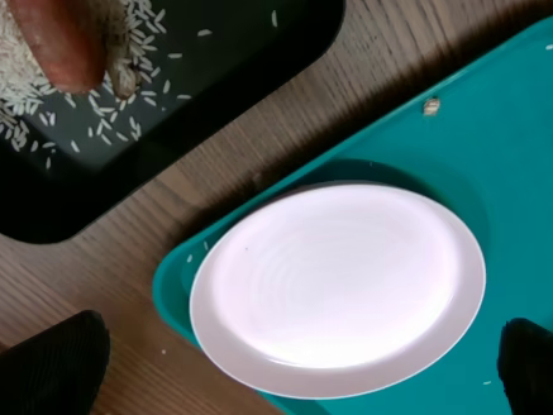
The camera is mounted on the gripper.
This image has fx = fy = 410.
Is the teal tray at (510, 157) found on the right side of the jaws from the camera's view? Yes or no? yes
What lateral correction lines the TCP up with the black tray at (38, 204), in mm? left by 134 mm
Compute the distance along the gripper's forward axis from the finger tips to the black tray at (38, 204). I need it in mm. 110 mm
